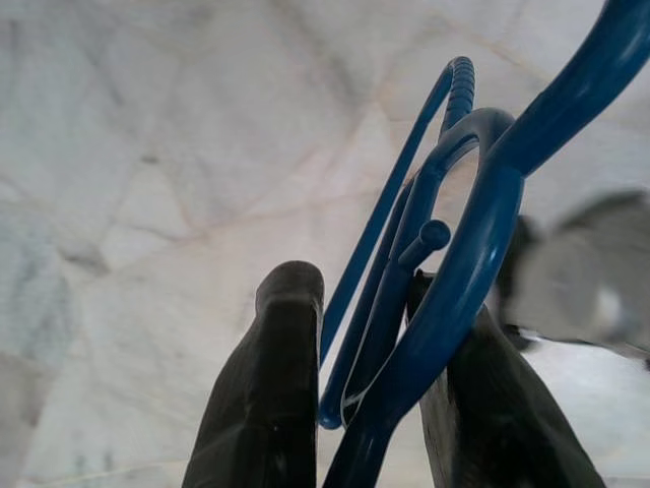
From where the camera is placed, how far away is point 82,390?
0.839m

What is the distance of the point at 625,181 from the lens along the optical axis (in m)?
0.538

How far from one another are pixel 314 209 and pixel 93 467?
72.4cm

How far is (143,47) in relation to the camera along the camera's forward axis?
76.6 cm

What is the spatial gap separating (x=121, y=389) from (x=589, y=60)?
935mm

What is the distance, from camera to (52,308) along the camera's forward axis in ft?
2.753

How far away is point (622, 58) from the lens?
64 mm

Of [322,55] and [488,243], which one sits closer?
[488,243]

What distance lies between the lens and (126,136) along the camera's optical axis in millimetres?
771

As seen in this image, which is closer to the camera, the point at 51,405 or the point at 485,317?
the point at 485,317

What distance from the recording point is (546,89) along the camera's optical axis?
0.213ft

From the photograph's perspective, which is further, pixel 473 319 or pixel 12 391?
pixel 12 391

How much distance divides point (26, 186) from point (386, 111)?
2.408 ft

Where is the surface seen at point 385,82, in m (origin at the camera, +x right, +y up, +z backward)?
(0.085, 0.234, -0.610)

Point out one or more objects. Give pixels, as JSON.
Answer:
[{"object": "blue hanger", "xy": [446, 276]}]

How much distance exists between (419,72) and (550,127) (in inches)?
23.16

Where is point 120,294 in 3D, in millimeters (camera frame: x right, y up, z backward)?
(-402, -104, -794)

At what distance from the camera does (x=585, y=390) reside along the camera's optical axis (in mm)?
573
